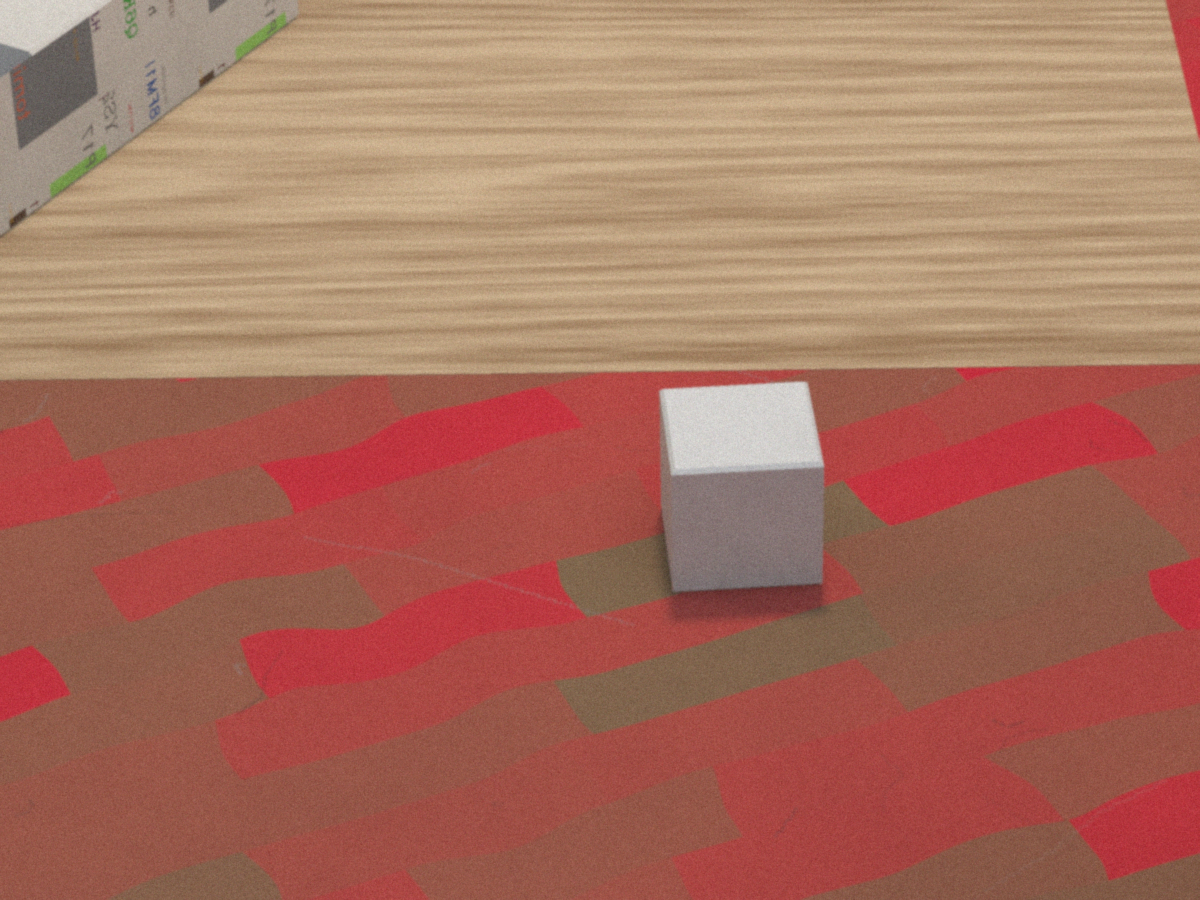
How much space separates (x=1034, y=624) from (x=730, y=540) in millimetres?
58

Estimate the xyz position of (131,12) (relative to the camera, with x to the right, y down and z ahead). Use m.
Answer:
(-0.103, -0.097, 0.854)

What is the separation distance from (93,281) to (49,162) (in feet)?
0.124

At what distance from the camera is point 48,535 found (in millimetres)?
744

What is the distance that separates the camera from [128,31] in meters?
0.855

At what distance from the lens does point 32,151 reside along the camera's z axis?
836 millimetres

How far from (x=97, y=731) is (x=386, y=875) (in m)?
0.067

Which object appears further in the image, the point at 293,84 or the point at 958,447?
the point at 293,84

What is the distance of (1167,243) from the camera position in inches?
32.39

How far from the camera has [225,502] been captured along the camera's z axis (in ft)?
2.466

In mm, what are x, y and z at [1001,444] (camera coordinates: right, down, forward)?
(79, -1, 762)

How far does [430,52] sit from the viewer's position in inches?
35.40

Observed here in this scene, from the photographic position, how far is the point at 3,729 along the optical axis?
2.280 feet

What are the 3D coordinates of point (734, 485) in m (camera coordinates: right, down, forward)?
(0.025, 0.007, 0.710)

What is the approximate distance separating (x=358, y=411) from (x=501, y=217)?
0.259 feet

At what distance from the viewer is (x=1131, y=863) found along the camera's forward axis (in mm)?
658

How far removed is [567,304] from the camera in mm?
808

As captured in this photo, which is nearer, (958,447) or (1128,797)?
(1128,797)

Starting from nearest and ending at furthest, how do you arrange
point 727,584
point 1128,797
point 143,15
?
point 1128,797
point 727,584
point 143,15

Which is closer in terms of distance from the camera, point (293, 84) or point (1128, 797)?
point (1128, 797)

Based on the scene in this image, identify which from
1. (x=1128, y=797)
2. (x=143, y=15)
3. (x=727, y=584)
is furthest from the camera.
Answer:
(x=143, y=15)

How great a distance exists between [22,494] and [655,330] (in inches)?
5.34
